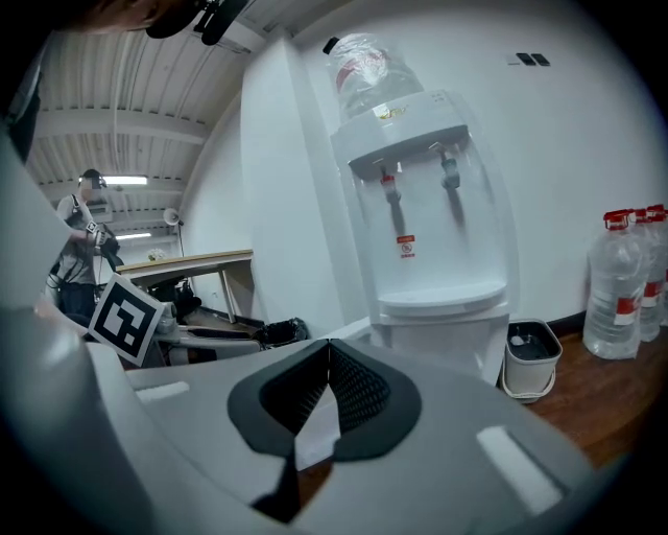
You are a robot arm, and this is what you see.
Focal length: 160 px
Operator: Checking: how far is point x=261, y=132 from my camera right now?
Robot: 0.697 metres
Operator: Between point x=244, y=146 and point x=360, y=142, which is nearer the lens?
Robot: point x=360, y=142
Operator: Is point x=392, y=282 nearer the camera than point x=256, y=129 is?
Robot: yes
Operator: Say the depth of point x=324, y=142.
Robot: 0.694 metres
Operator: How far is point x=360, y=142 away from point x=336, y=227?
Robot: 0.388 metres
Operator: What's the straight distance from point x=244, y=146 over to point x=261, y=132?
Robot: 0.187 metres
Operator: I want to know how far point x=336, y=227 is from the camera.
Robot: 0.641 metres
